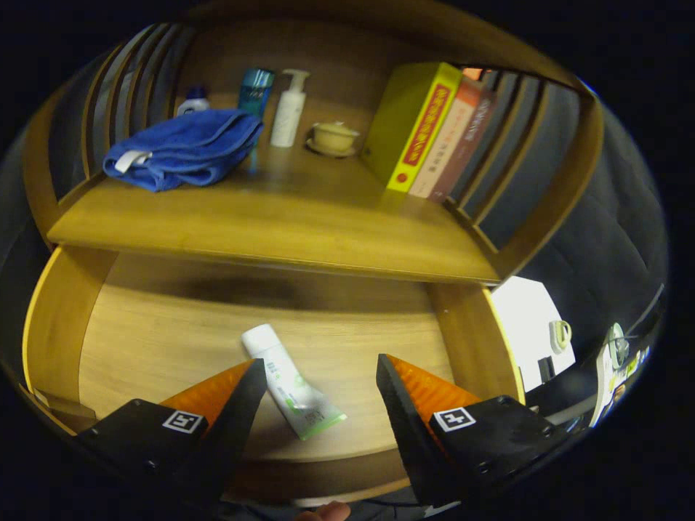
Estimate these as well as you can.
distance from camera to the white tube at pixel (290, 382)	0.186 m
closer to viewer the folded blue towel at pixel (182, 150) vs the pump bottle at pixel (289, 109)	The folded blue towel
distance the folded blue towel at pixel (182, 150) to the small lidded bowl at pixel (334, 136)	0.247 m
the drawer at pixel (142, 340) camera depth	0.177 m
